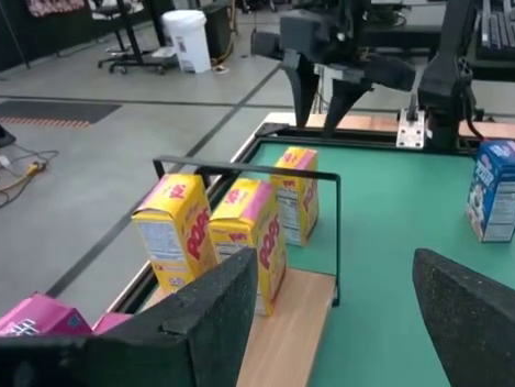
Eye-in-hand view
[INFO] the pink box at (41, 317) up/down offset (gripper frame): Down by 3.8 inches.
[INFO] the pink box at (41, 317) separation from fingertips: 9.0 inches.
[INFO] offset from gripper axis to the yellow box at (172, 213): Left by 5.0 inches / down by 2.5 inches.
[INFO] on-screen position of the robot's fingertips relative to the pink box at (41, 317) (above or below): Above.
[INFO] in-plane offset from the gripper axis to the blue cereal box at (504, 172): Right by 9.0 inches / down by 2.2 inches.
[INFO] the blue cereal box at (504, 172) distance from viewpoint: 16.7 inches.
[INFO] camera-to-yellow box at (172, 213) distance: 12.4 inches.
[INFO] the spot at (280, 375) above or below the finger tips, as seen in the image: Below.
